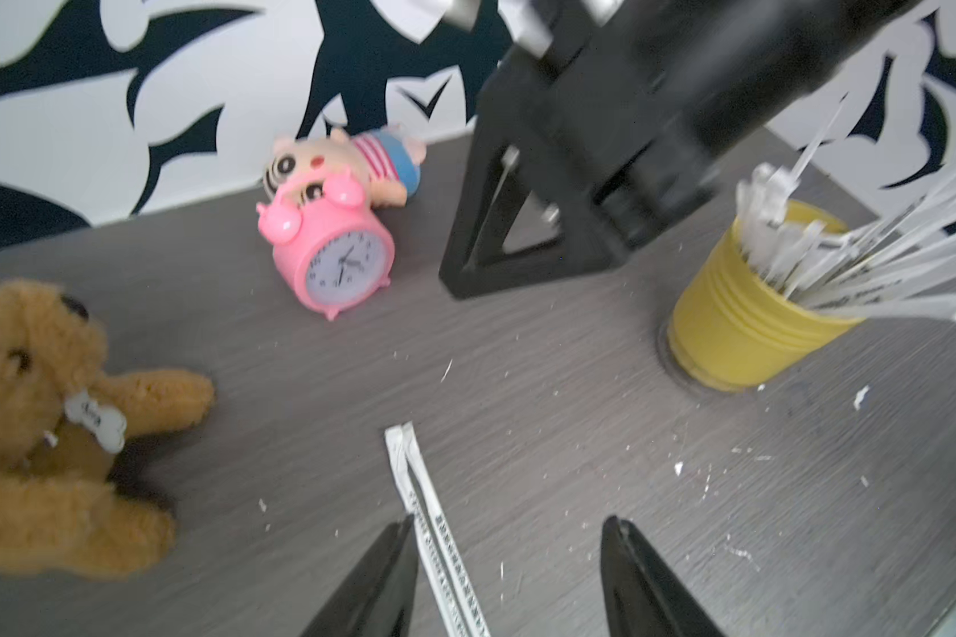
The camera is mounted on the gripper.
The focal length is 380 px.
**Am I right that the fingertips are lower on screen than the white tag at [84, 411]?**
Yes.

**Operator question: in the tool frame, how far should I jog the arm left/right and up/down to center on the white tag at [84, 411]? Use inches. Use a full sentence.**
To center the white tag at [84, 411] on the tool axis, the gripper moves 10.6 inches left and 2.7 inches down.

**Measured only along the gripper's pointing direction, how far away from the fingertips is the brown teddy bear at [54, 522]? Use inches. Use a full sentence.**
The forward offset of the brown teddy bear at [54, 522] from the gripper's fingertips along the gripper's pointing direction is 2.7 inches.

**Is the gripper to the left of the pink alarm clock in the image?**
No.

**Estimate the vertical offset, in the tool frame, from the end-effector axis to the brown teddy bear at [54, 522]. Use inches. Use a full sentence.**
The up/down offset of the brown teddy bear at [54, 522] from the tool axis, in the tool frame, is 3.2 inches down.

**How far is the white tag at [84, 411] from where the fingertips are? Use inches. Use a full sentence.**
The gap from the gripper tips to the white tag at [84, 411] is around 12.1 inches.

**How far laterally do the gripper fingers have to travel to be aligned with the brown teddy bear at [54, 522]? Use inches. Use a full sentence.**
The left/right gap between the gripper fingers and the brown teddy bear at [54, 522] measures 8.9 inches left.

